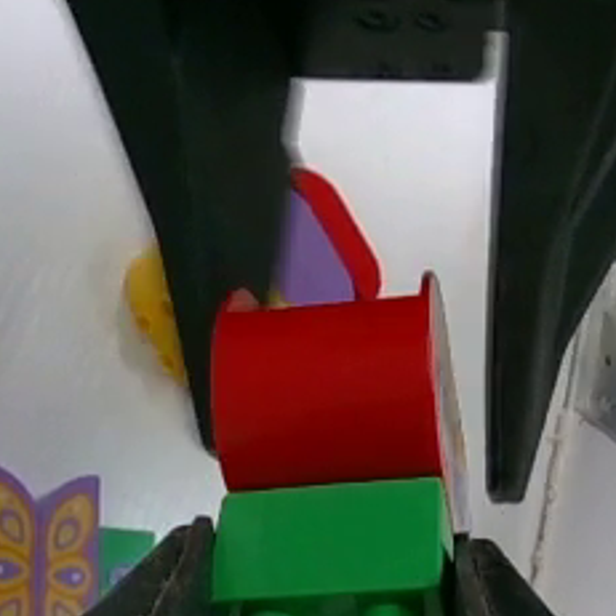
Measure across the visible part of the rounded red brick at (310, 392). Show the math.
Physical size ≈ 3.4 cm
Edges: (211, 400), (442, 382)
Apparent size = √((442 - 211)² + (400 - 382)²) = 232 px
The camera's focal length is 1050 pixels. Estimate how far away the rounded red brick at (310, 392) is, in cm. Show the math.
Depth = focal length · physical size / apparent size = 1050 · 3.4 / 232 = 15.4 cm
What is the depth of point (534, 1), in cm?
13.2
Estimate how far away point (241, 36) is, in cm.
16.9
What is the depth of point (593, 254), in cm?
17.9
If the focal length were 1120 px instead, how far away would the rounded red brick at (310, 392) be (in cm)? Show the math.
Depth = focal length · physical size / apparent size = 1120 · 3.4 / 232 = 16.4 cm
